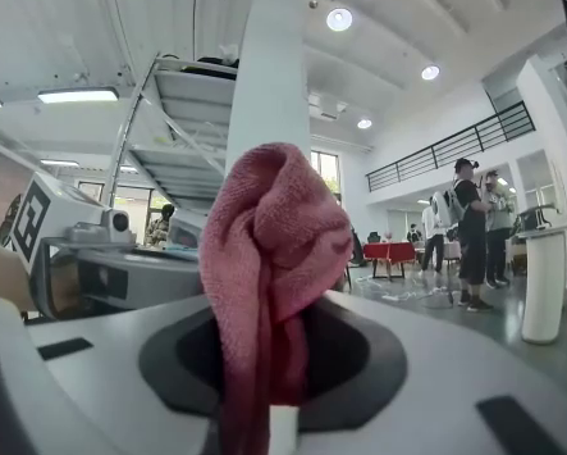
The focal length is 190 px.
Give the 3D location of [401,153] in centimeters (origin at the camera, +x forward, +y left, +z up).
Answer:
(572.7, -412.2, 246.1)

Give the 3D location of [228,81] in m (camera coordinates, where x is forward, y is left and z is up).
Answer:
(0.770, 0.281, 0.716)

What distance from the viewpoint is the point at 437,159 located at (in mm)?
4599

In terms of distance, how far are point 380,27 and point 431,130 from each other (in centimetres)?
337.7

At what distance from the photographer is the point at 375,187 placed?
675.4cm

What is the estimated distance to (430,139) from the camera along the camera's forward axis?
15.258 feet

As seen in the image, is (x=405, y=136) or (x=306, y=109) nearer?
(x=306, y=109)

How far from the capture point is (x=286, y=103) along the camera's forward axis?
53.0 centimetres

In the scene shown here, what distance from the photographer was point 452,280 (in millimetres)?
2622

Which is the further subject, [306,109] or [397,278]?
[397,278]

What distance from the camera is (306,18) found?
281.0 centimetres

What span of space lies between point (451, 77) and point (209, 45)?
21.590 ft

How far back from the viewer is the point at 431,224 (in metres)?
3.309

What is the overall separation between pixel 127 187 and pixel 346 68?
24.707ft

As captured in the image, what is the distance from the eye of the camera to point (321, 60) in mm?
4002

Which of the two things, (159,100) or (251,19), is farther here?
(159,100)

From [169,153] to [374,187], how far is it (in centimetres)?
737.4
